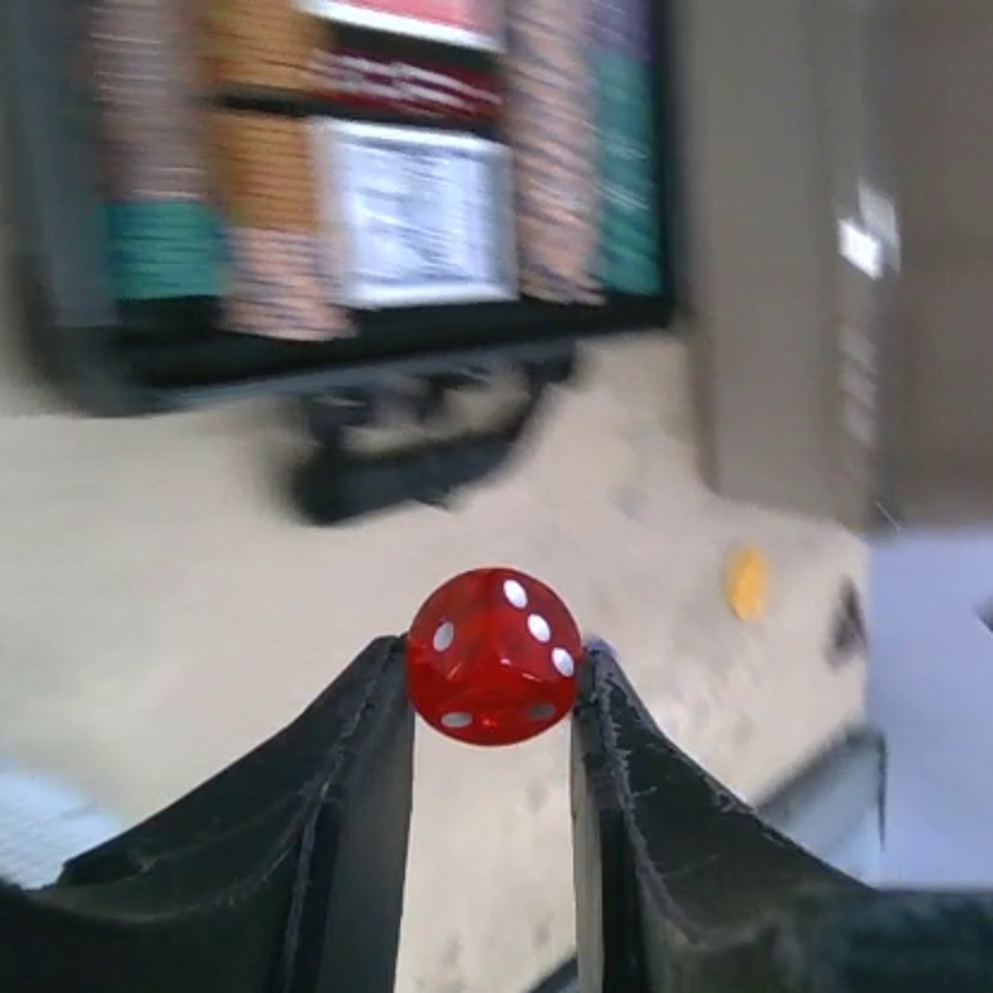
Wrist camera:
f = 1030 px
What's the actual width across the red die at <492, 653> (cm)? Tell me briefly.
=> The real-world width of the red die at <492, 653> is close to 2.2cm.
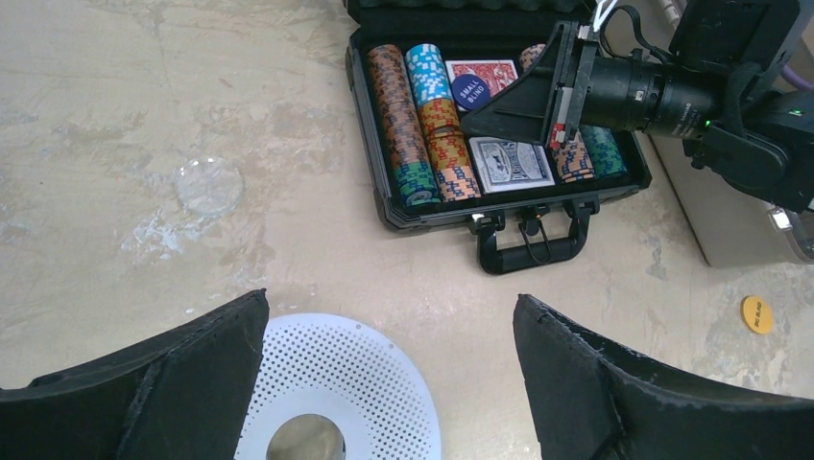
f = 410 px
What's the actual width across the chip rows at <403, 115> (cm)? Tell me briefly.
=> The real-world width of the chip rows at <403, 115> is close to 3.4cm.
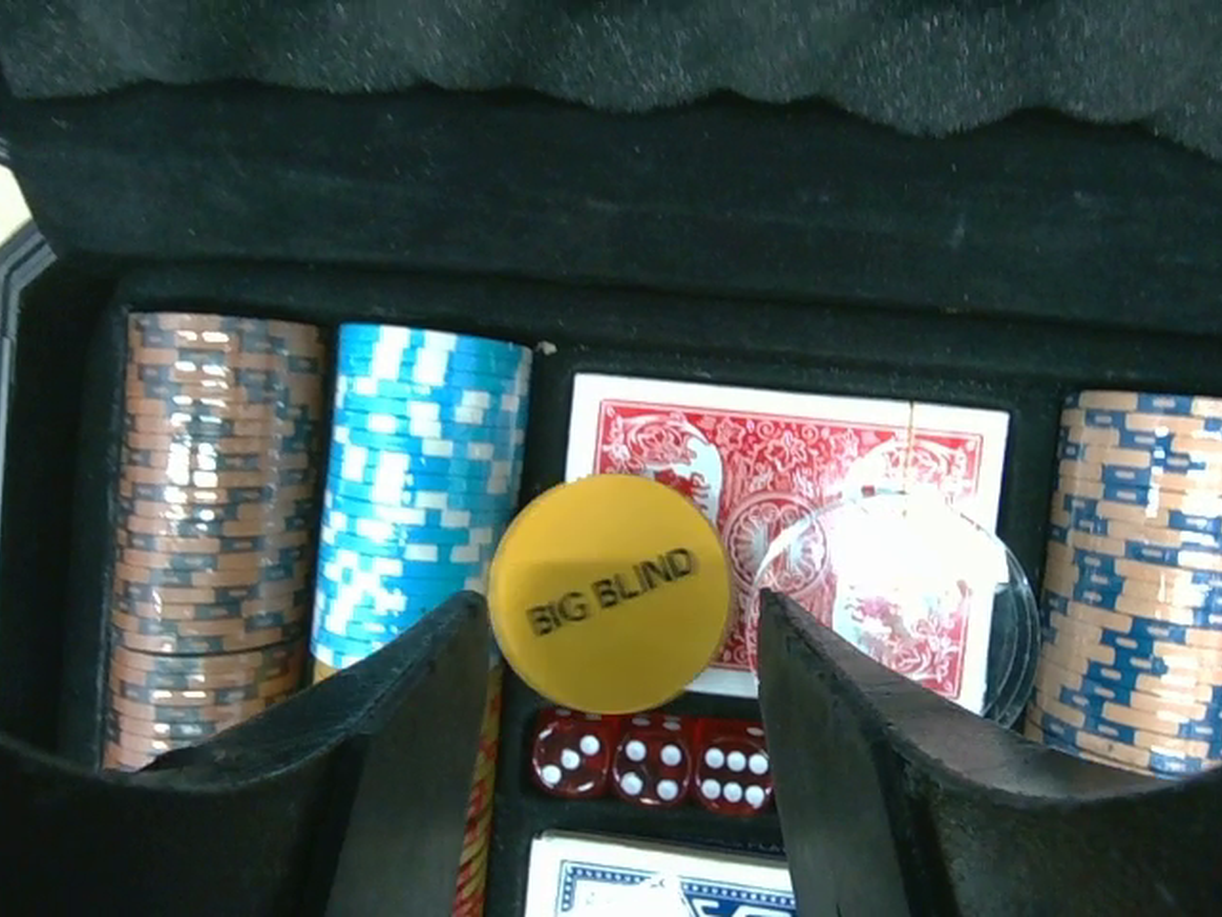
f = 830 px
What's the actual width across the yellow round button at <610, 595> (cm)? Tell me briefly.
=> The real-world width of the yellow round button at <610, 595> is close to 4.2cm.
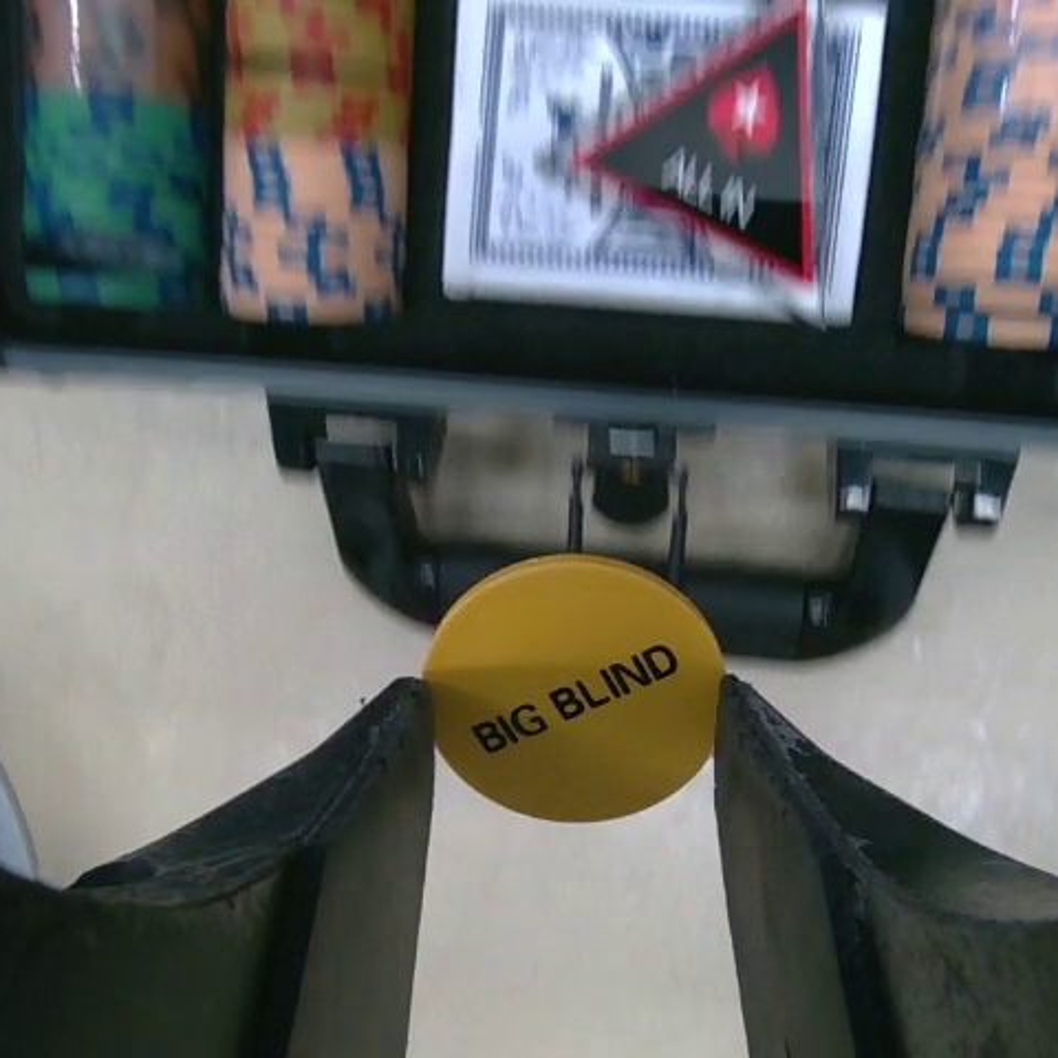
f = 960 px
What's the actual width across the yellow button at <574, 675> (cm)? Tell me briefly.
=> The real-world width of the yellow button at <574, 675> is close to 4.3cm.
